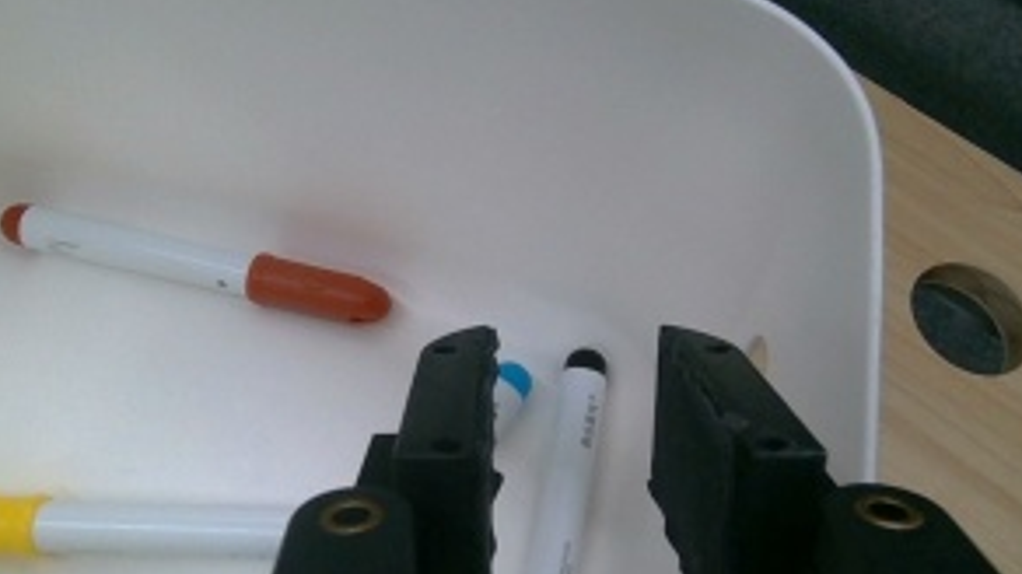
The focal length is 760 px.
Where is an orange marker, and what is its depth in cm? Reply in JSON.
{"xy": [299, 288], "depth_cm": 25.3}
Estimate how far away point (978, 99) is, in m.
1.289
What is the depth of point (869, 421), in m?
0.107
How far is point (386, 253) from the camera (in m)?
0.260
